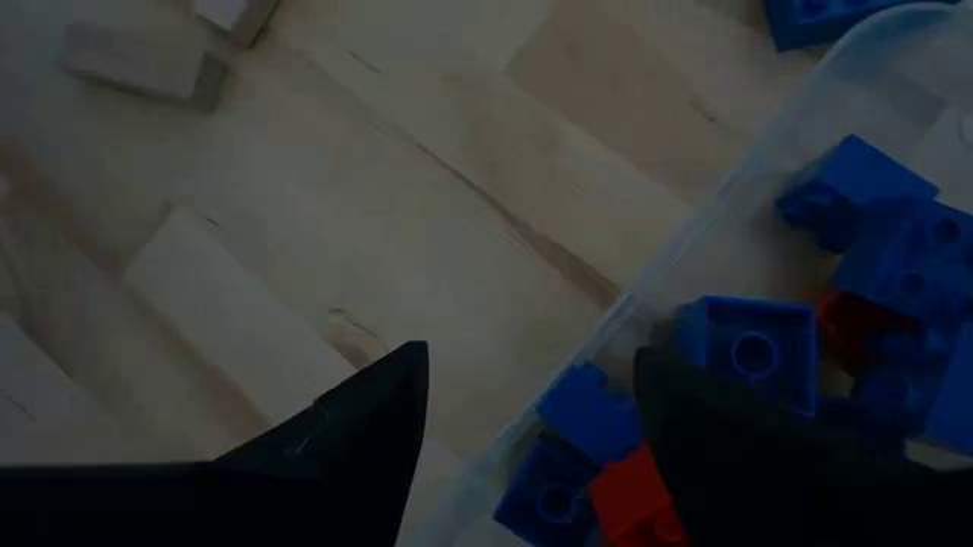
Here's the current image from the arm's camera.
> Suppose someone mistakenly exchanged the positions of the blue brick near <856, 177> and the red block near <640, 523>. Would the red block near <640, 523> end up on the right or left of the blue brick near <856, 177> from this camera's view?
Right
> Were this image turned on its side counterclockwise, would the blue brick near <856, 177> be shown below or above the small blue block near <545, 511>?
Above
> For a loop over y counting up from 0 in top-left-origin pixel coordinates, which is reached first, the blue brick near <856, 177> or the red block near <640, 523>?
The blue brick
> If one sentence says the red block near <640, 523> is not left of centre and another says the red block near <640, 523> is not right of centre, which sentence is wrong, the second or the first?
The second
